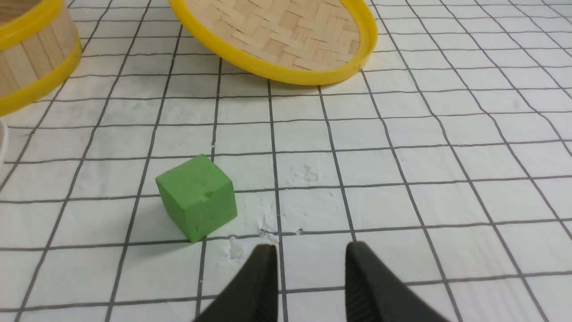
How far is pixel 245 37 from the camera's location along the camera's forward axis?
0.396 metres

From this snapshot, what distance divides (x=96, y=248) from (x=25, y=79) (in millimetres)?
193

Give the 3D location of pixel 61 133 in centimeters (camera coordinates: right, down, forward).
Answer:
(-19.1, -2.9, 33.3)

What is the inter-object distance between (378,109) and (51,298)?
0.283 meters

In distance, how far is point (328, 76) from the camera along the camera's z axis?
37.9 centimetres

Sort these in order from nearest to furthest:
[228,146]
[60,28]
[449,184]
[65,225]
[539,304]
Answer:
[539,304], [65,225], [449,184], [228,146], [60,28]

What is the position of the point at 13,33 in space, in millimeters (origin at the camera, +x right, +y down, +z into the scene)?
(-227, -109, 327)

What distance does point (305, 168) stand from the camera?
30.9 centimetres

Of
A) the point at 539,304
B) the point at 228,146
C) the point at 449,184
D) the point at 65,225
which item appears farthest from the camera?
the point at 228,146

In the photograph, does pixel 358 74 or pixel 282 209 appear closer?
pixel 282 209

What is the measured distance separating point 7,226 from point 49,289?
0.064m

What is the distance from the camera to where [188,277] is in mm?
239

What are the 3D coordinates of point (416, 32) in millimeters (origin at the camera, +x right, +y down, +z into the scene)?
(144, -160, 481)

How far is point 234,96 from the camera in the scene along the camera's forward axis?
1.240 ft

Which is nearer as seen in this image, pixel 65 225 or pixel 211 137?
pixel 65 225

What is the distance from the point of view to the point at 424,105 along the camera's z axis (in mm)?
373

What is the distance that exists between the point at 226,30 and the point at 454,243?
27.7 centimetres

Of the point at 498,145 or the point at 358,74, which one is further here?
the point at 358,74

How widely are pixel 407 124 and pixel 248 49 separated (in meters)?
0.161

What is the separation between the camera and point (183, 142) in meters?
0.328

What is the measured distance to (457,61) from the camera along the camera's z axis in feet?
1.423

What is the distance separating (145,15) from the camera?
0.499 metres

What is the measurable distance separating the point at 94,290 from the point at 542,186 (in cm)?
31.1
